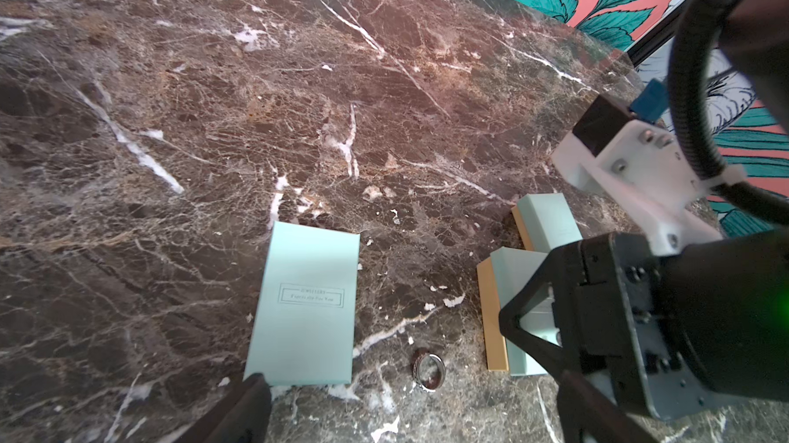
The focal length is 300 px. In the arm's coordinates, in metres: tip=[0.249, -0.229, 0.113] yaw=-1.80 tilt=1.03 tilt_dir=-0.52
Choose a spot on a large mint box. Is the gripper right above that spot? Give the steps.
Large mint box: pixel (302, 334)
Spot straight below the gripper: (336, 389)
Offset right in the image ~ -0.027 m
Offset up in the image ~ 0.023 m
Image right, in the arm's axes = (cos(yaw), sin(yaw)) = (cos(-1.80), sin(-1.80)) = (-0.227, -0.974)
Image up, in the arm's axes = (-sin(yaw), cos(yaw)) = (0.974, -0.227)
Move = offset right * image right + offset up * image up = -0.027 * (-0.227, -0.974) + 0.023 * (0.974, -0.227) = (0.029, 0.021) m
New position = tip + move = (0.249, -0.229) + (0.029, 0.021) = (0.278, -0.208) m
Distance to move = sqrt(0.029**2 + 0.021**2) = 0.036 m
Lined up (within 0.02 m)? 0.036 >= 0.02, so no
